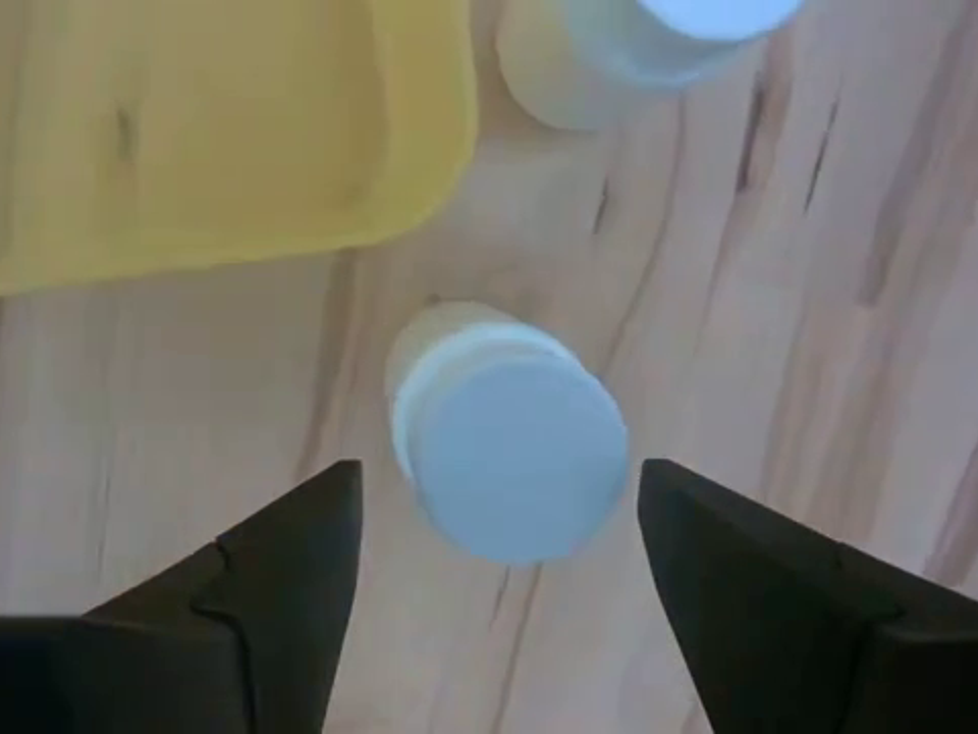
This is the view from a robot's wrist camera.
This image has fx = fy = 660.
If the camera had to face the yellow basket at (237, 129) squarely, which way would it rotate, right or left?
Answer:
left
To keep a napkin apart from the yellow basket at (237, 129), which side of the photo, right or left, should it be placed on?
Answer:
right
